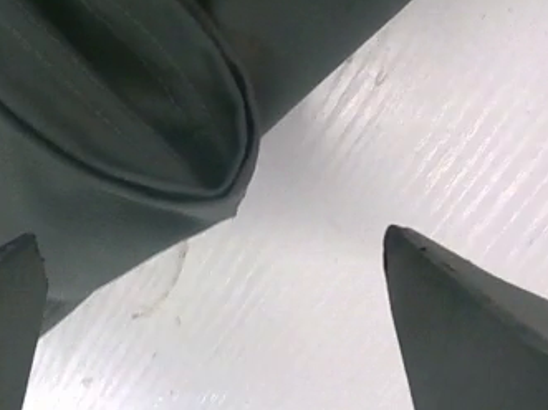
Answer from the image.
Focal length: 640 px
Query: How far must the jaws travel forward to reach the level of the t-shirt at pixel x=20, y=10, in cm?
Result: 5.8
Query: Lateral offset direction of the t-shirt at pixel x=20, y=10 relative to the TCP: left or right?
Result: left
